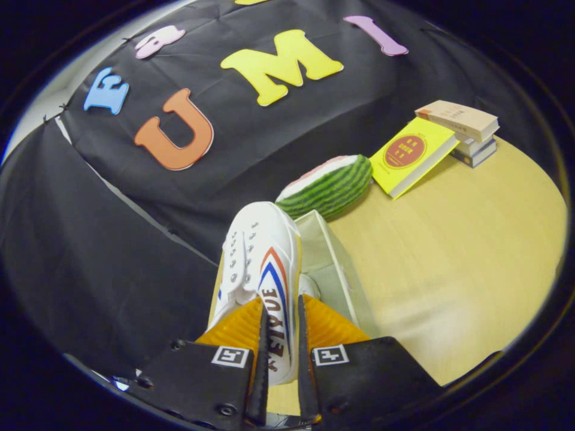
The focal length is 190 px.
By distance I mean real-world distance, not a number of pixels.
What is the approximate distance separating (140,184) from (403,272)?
101.8cm

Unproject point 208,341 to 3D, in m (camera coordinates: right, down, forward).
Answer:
(-0.041, 0.076, 0.073)

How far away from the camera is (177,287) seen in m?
0.78

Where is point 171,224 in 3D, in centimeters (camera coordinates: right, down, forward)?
(-60.3, 5.0, 87.0)

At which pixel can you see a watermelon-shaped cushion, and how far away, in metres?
(331, 186), 0.421 metres

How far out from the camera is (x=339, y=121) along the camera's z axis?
1.925 ft

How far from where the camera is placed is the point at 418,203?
326mm

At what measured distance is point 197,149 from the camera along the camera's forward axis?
63.6cm

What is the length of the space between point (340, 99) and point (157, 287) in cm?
118.8

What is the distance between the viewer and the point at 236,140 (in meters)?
0.63

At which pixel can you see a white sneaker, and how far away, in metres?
[260,257], 0.152 metres

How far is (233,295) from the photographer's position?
0.14m

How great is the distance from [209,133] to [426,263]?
29.69 inches

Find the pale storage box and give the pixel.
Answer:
(331, 269)

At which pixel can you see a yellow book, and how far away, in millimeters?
(411, 154), 386 millimeters

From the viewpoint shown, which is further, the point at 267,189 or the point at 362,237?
the point at 267,189

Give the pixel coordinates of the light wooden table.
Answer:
[460, 252]

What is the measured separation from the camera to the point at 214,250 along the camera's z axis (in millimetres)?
976

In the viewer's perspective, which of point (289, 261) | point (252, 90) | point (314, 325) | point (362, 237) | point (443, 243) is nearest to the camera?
point (314, 325)

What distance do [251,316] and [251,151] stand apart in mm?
653

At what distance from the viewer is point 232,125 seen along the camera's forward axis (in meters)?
0.59

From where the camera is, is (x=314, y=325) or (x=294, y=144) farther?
(x=294, y=144)
